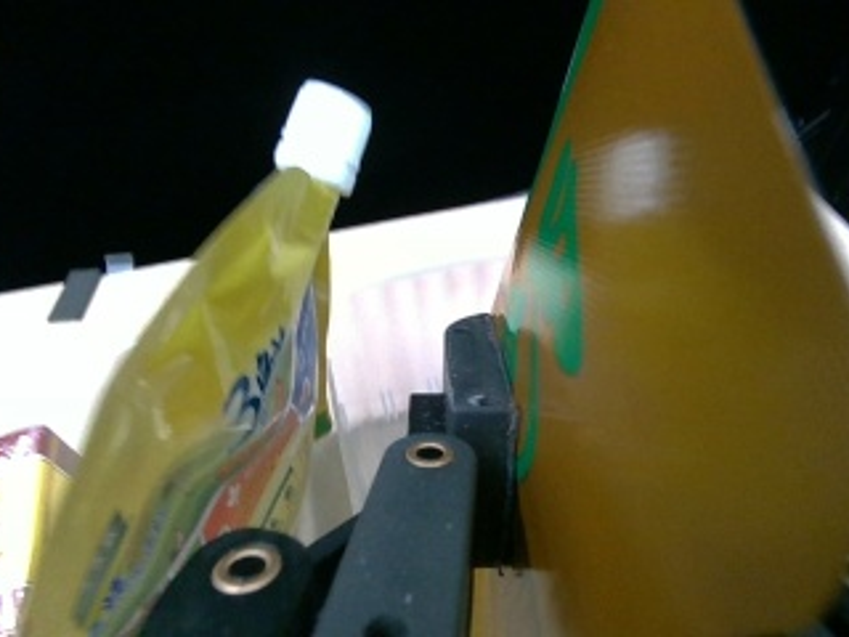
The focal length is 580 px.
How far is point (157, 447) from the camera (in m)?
0.11
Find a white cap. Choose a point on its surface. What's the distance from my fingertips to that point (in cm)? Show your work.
Where the fingertips would meet: pixel (482, 352), depth ≈ 11.2 cm
White cap: pixel (325, 128), depth ≈ 14.3 cm
Forward = object depth - fingertip depth = 14.3 - 11.2 = 3.1 cm
Right of the fingertips ≈ -3.7 cm
Down from the fingertips ≈ -5.4 cm
Total distance = √(forward² + right² + down²) = √(3.1² + (-3.7)² + (-5.4)²) = 7.2 cm
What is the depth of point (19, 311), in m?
0.38
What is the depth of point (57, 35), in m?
0.67
